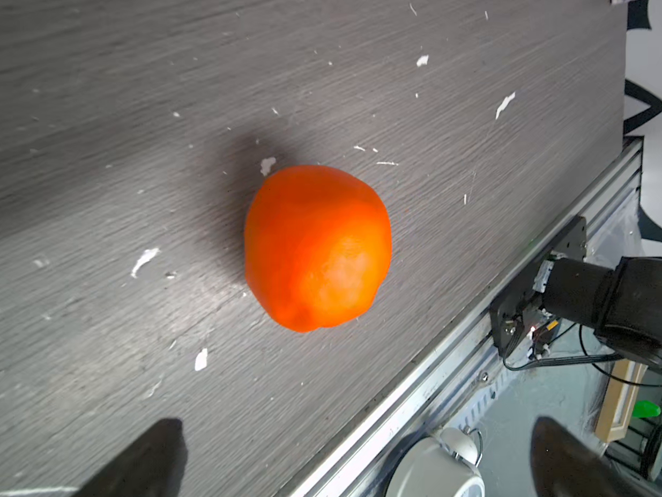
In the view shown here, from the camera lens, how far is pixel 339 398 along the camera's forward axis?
0.874 feet

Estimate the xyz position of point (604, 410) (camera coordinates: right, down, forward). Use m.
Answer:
(0.492, 0.271, 0.631)

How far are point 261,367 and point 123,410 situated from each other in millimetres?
72

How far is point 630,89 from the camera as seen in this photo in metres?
0.503

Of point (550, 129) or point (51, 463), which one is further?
point (550, 129)

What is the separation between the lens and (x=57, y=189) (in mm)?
150

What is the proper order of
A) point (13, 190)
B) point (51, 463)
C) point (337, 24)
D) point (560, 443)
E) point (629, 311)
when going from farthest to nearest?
point (629, 311)
point (337, 24)
point (51, 463)
point (13, 190)
point (560, 443)

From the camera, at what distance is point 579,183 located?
0.432m

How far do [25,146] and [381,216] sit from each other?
144 mm

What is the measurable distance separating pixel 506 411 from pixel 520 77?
34.3 cm

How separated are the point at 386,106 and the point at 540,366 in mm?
372

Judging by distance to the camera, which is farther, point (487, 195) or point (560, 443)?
point (487, 195)

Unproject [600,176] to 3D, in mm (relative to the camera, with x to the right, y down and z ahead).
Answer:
(362, -91, 464)

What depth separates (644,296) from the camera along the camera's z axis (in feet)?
1.004

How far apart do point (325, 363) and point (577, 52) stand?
1.307 ft

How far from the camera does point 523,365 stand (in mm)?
401

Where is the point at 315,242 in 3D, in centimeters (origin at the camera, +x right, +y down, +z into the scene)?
(-0.6, -0.3, 14.6)

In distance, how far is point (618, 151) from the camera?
0.483m

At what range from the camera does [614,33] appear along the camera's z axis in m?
0.411

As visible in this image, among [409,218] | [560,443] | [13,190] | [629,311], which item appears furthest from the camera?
[629,311]

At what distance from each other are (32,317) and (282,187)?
4.48 inches

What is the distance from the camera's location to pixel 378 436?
299 mm

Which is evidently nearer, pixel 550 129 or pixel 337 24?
pixel 337 24
